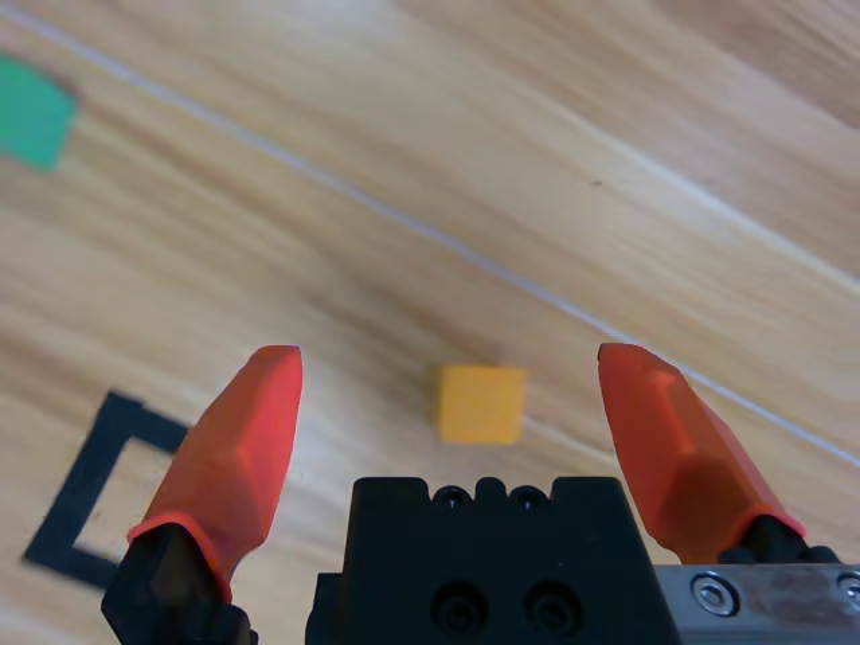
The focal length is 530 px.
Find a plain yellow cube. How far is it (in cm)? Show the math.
Location: (481, 399)
Edges: (438, 403), (523, 406)
Size in the image = √((523 - 438)² + (406 - 403)²) = 85 px
Real size ≈ 4.2 cm
Depth = focal length · real size / size in the image = 530 · 4.2 / 85 = 26.2 cm
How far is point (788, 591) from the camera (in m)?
0.075
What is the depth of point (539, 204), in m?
0.301
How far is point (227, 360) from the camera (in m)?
0.285
